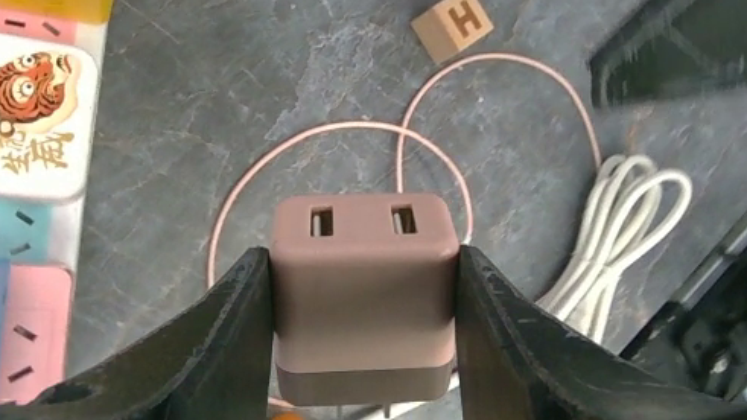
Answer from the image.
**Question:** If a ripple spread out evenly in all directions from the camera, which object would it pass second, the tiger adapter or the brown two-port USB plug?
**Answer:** the tiger adapter

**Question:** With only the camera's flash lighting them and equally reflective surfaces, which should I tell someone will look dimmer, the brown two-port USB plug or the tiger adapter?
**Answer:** the tiger adapter

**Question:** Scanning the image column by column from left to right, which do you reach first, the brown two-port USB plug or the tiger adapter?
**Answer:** the tiger adapter

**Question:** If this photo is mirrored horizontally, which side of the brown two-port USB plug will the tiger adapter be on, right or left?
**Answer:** right

